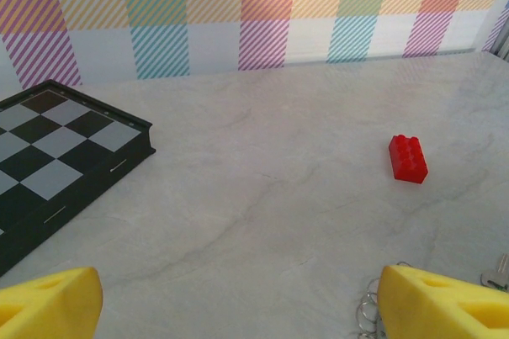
Which way, and how far, should the hand shift sideways to be centered on the chequerboard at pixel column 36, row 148? Round it. Say it as you would aloud. Twenty-one centimetres left.
left or right for the small red toy block Right.
How far is the small red toy block from where the picture was taken? Round it. Say it as you would aloud. Thirty-nine centimetres.
remaining gripper advance to the chequerboard? Round it. Say it as you would aloud. Twenty-four centimetres.
